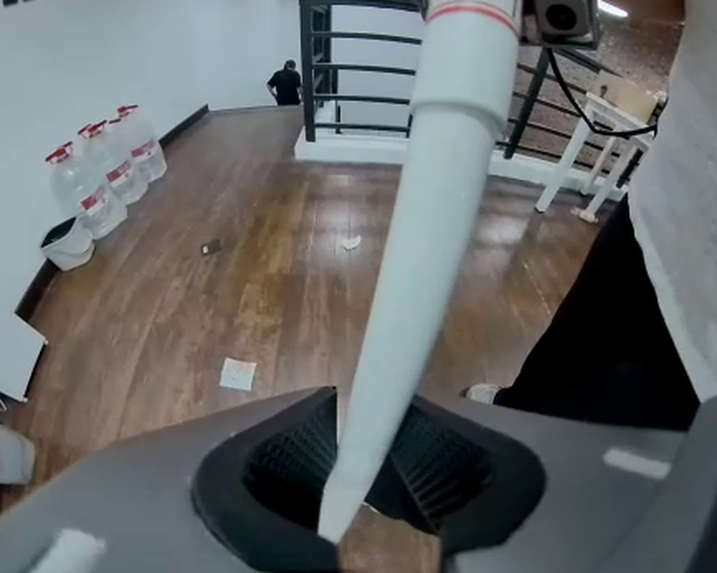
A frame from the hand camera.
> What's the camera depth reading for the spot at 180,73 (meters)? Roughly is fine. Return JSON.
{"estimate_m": 1.5}
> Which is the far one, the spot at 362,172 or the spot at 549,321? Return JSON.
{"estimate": "spot at 362,172"}
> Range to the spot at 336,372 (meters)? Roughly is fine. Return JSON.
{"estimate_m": 0.8}
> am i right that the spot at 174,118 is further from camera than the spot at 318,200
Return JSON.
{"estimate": true}
